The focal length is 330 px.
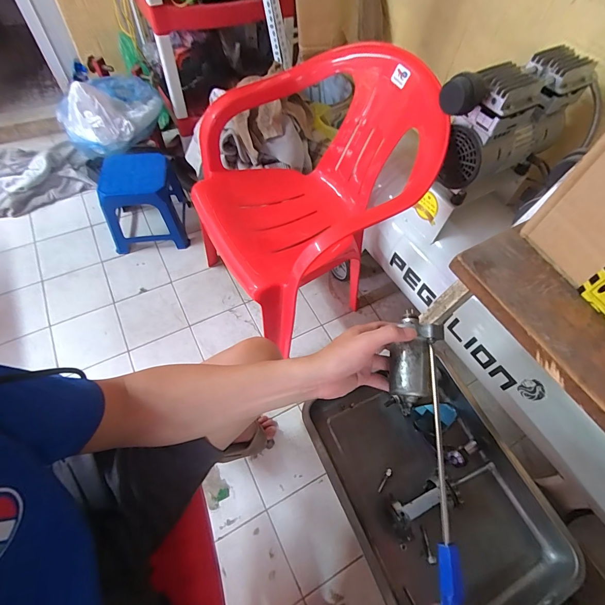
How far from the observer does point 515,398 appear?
74.3 centimetres

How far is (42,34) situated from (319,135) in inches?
44.76

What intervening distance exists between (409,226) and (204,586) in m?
0.829

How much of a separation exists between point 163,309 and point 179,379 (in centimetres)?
78.5

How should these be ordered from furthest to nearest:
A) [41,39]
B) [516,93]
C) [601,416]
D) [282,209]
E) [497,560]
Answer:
[41,39], [282,209], [516,93], [497,560], [601,416]

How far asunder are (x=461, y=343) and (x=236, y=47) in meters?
1.292

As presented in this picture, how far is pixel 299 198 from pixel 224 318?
46.6 centimetres

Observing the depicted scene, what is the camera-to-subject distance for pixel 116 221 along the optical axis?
3.623 ft

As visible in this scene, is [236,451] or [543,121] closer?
[543,121]

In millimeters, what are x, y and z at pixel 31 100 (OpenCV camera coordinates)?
(-1166, -869, 1438)

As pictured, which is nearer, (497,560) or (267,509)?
(497,560)

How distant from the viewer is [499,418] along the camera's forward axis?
102.9 centimetres

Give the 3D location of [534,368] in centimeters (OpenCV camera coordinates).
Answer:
(48.1, 13.8, 69.5)

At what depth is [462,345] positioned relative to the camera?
823 millimetres

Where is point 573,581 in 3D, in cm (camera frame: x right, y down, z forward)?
(37.0, 38.1, 45.7)

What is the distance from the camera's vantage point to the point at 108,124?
3.557ft

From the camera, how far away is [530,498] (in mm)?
537

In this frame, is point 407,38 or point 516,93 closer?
point 516,93

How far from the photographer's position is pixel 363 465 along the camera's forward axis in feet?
1.850

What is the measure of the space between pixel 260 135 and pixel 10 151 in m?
1.074

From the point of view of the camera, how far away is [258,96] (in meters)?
0.819

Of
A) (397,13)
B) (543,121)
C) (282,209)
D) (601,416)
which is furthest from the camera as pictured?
(397,13)

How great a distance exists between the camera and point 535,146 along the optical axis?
0.695 m
